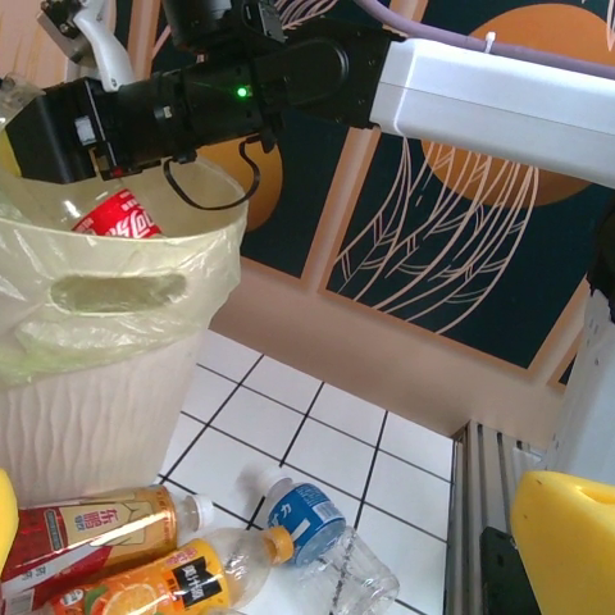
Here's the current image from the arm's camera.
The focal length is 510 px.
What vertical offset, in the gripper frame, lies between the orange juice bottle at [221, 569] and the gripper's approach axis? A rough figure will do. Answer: down 28cm
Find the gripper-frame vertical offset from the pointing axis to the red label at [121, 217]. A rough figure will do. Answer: down 4cm
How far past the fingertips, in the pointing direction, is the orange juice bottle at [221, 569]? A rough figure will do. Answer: around 19cm
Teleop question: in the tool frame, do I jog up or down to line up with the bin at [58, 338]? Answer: down
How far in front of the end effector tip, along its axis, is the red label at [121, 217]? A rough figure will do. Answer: around 31cm
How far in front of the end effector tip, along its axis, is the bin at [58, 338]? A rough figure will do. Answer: around 21cm
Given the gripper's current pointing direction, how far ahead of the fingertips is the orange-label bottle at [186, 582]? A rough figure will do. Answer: around 18cm
